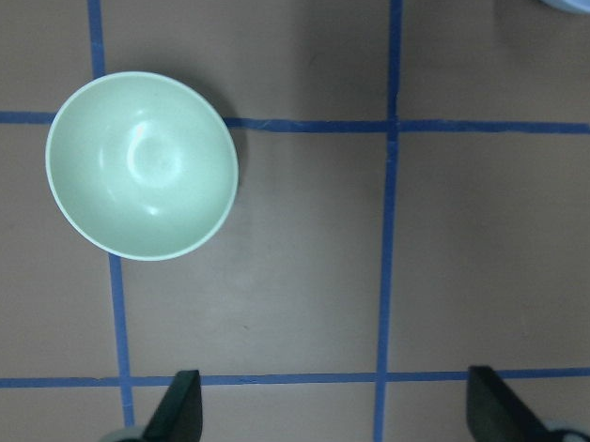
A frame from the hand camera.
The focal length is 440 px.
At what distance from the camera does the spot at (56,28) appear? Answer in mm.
341 mm

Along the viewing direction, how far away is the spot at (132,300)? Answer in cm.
39.2 cm

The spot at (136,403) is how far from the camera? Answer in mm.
416 mm

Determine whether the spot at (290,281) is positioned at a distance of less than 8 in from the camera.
No

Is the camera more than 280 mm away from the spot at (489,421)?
No

